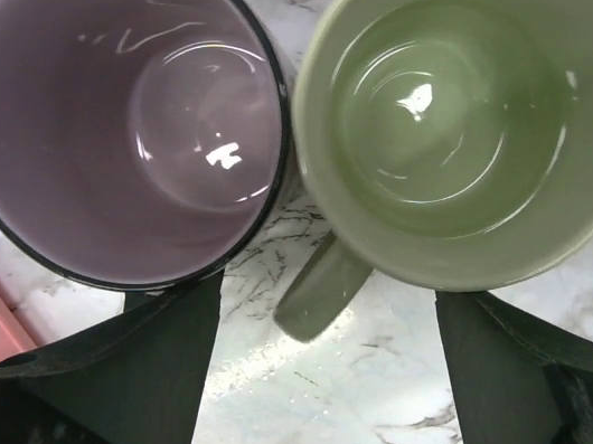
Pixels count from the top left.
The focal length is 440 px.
> What side-to-side motion aligns the claw with the mug at x=473, y=109? [centimetres] Round it. Return JSON. Count left as positive.
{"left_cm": -5}
> Estimate the camera's range to the mug at x=473, y=109. [centimetres] Round it. Return JSON.
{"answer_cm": 16}
